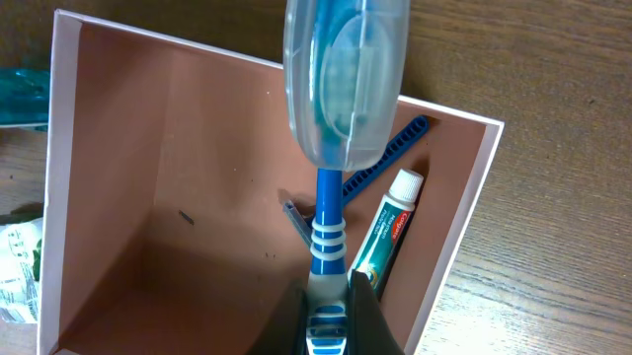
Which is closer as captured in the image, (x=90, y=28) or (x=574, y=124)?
(x=90, y=28)

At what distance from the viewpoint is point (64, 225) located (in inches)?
6.65

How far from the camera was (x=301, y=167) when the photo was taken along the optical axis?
0.231 metres

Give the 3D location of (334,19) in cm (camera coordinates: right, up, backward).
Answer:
(0.5, 3.4, -6.9)

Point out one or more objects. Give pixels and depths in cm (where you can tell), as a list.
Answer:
- blue razor [395,148]: 21.5 cm
- toothbrush [326,227]: 8.3 cm
- toothpaste tube [386,237]: 21.2 cm
- clear cap [347,80]

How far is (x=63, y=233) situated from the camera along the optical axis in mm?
170

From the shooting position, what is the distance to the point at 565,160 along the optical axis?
0.208 metres

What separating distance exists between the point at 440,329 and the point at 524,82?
18.5cm

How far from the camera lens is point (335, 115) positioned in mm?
76

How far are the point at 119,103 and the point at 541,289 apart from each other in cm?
30.4

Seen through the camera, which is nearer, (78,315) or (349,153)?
(349,153)

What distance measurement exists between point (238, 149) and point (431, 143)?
13.5 cm

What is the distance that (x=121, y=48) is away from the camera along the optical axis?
0.572 ft

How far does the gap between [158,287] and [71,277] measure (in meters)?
0.086

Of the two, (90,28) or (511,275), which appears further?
(511,275)

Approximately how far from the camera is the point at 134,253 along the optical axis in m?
0.247

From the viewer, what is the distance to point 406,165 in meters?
0.220

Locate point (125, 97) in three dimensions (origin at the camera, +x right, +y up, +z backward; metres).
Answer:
(-0.111, 0.047, -0.188)
